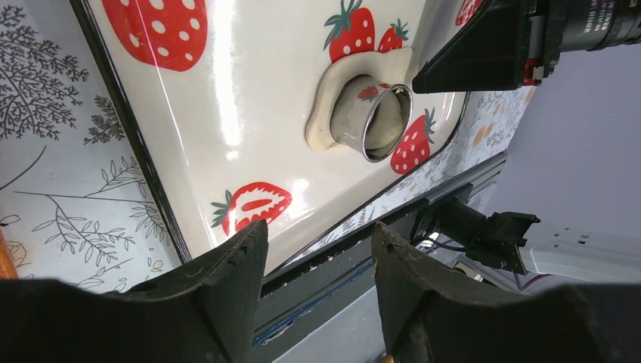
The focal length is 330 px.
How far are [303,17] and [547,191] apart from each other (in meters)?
0.74

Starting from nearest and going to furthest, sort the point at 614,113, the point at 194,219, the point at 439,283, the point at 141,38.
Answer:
the point at 439,283 < the point at 141,38 < the point at 194,219 < the point at 614,113

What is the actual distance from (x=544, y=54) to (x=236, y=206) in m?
0.24

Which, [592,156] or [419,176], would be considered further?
[592,156]

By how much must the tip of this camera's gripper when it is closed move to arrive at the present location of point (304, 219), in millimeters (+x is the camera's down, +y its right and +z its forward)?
(11, -13, 133)

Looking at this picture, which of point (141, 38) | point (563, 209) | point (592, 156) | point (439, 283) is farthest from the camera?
point (563, 209)

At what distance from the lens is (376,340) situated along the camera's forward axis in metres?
0.67

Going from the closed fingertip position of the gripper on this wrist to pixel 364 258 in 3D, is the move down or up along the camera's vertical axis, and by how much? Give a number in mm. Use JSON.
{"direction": "down", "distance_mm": 78}

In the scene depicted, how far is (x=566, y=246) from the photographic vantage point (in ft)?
1.34

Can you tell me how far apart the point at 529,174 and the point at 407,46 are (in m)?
0.61

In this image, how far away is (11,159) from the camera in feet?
0.42

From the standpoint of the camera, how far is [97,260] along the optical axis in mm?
171

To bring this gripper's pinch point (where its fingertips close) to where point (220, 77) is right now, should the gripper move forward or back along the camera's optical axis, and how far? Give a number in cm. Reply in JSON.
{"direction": "forward", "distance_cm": 2.1}

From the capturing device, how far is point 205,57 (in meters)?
0.16

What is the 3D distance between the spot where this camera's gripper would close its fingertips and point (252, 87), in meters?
0.09

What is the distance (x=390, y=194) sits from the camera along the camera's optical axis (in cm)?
39.2

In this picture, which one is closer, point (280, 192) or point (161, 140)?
point (161, 140)

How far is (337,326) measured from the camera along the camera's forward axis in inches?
18.47

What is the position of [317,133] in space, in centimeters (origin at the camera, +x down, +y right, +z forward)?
(-3.7, -0.4, 23.7)

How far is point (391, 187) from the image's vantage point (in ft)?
1.25

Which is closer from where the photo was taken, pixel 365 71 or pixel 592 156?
pixel 365 71

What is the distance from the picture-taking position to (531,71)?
0.24 m

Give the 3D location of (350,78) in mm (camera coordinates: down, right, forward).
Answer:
(-78, 21, 237)

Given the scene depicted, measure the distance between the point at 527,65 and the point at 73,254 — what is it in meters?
0.32

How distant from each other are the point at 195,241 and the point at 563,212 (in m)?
0.79

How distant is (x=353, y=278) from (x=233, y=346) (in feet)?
1.16

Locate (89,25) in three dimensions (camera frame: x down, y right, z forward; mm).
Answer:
(-62, -90, 124)
